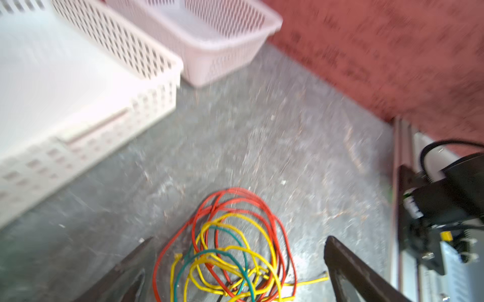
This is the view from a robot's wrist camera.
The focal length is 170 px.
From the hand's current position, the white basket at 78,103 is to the left.
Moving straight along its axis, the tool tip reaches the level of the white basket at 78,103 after 7.5 in.
